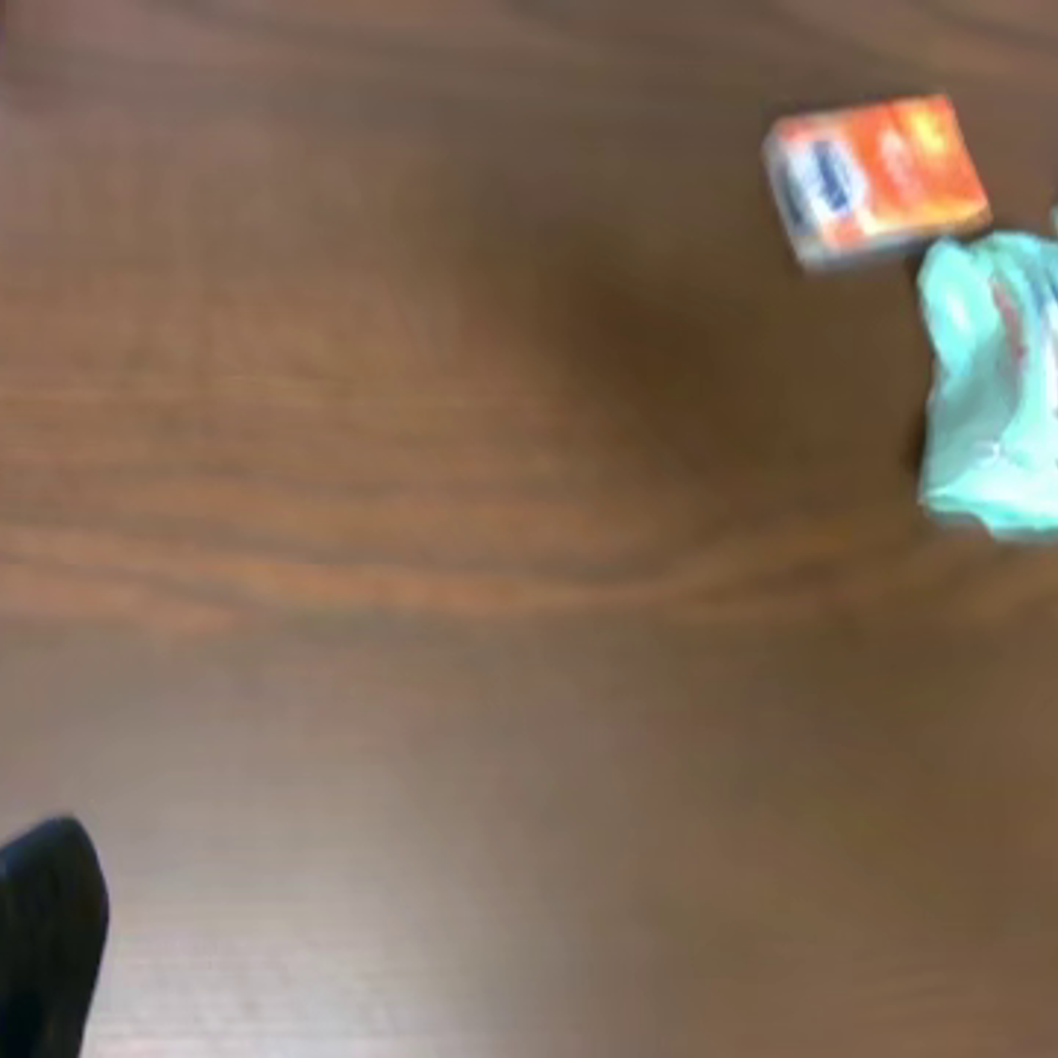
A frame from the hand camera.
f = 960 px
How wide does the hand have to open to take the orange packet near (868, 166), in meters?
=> 0.078 meters
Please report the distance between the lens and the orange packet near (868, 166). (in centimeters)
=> 36.8 centimeters
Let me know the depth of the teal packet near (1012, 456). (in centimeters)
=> 34.8 centimeters
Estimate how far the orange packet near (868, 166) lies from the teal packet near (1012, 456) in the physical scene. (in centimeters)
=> 12.5 centimeters
